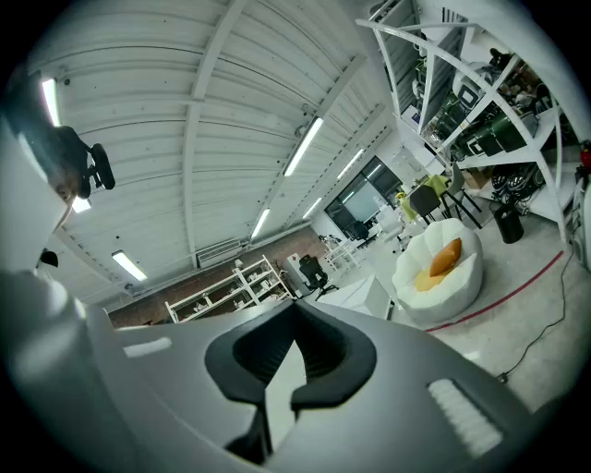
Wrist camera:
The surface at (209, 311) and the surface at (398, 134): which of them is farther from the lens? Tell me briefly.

That's the surface at (398, 134).

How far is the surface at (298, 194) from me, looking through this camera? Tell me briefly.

I'd say 4.52 metres.

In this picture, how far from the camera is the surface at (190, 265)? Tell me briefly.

It's about 3.32 metres away.

